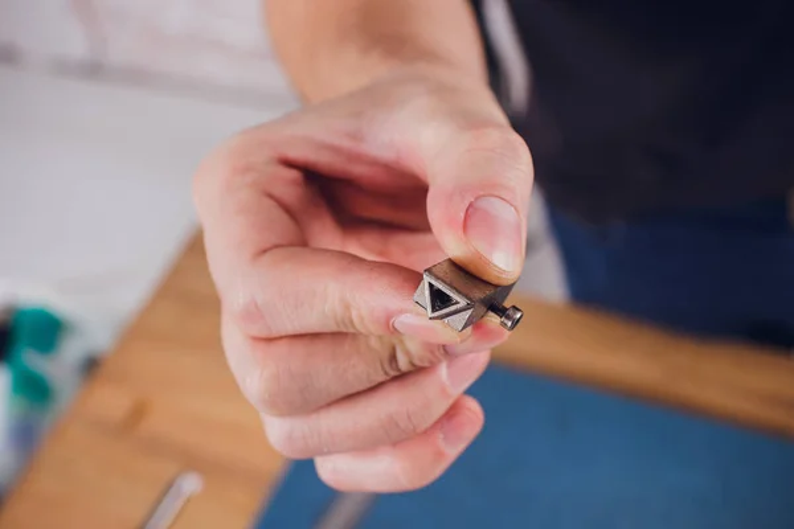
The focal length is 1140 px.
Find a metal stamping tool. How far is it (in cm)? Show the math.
Location: (463, 298)
Edge pixels: (420, 284), (523, 315)
Span in pixels = √((523 - 420)² + (315 - 284)²) = 108 px
Actual span ≈ 2.2 cm
Depth = focal length × actual span / span in pixels = 1140 × 2.2 / 108 = 23.2 cm
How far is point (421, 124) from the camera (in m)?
0.272
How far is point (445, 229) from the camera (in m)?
0.248
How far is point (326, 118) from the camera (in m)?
0.285
